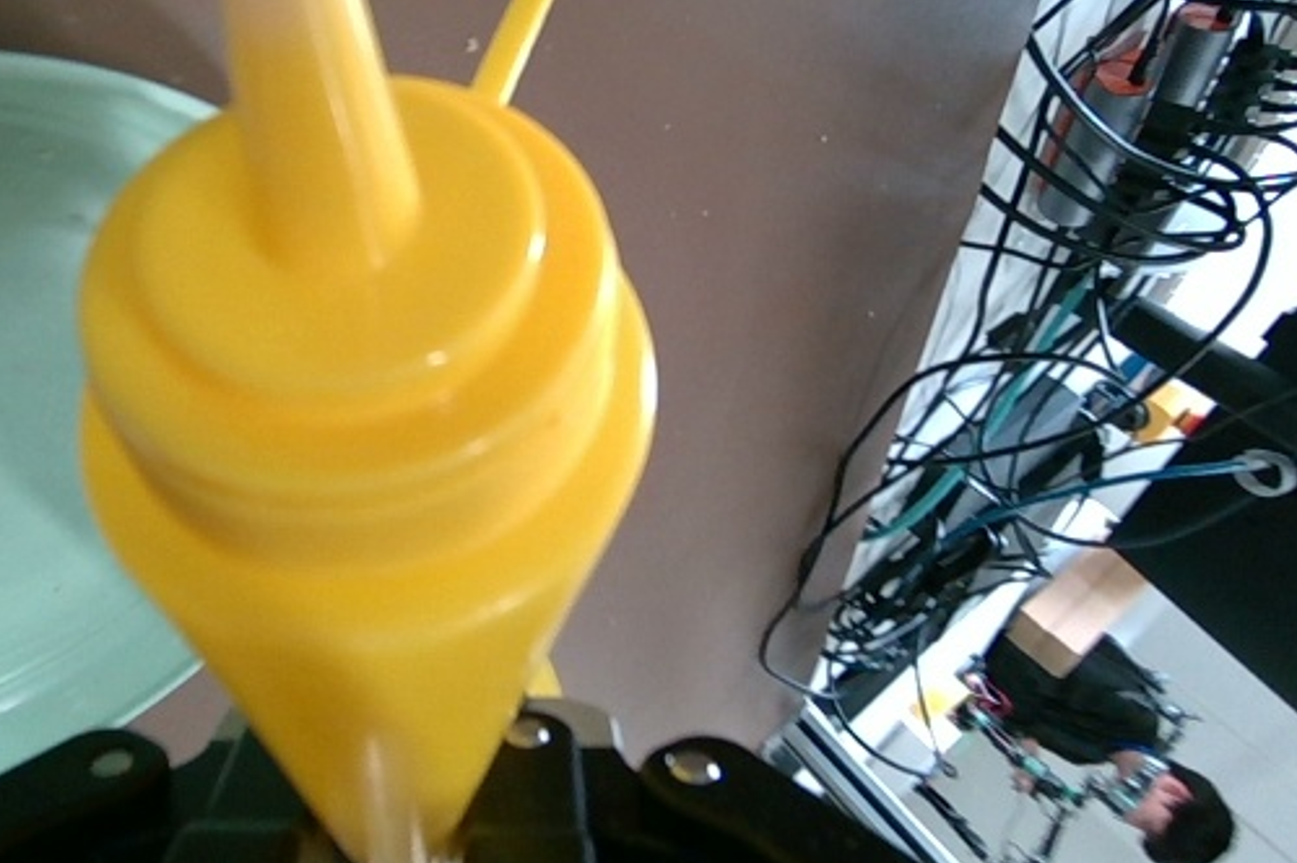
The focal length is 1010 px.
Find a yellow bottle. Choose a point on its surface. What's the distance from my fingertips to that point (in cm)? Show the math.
Where the fingertips would meet: at (439, 660), depth: about 16.4 cm
Yellow bottle: at (370, 404), depth: about 6.4 cm
Ahead = object depth - fingertip depth = 6.4 - 16.4 = -10.0 cm
Right of the fingertips: about 0.2 cm
Down from the fingertips: about -5.3 cm
Distance = sqrt(ahead^2 + right^2 + down^2) = sqrt((-10.0)^2 + 0.2^2 + (-5.3)^2) = 11.3 cm
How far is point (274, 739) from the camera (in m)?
0.09
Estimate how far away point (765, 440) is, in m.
0.54
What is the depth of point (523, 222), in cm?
7.1
